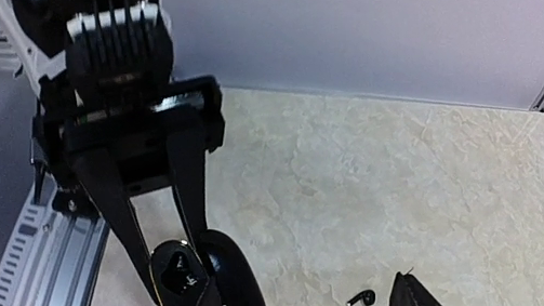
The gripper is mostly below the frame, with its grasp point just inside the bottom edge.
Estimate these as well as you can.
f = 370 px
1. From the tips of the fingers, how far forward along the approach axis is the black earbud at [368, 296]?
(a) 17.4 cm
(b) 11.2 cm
a
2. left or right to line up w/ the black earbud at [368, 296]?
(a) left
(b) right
b
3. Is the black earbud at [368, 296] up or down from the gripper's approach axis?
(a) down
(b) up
a
